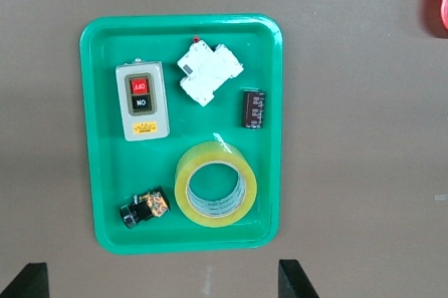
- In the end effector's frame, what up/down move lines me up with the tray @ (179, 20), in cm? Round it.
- 16 centimetres up.
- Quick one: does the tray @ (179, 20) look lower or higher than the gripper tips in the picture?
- Higher.
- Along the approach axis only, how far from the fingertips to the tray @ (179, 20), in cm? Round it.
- 35 centimetres.
